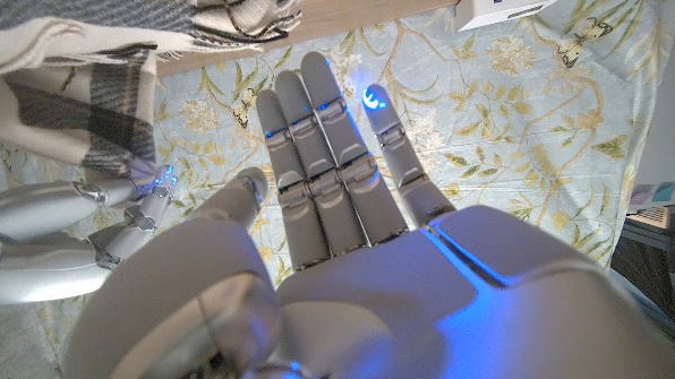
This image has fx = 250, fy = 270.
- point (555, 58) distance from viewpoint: 51.6 centimeters
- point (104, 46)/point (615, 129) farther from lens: point (615, 129)
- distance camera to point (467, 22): 46.8 centimeters
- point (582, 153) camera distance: 54.4 centimeters
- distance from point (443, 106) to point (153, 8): 50.7 centimeters
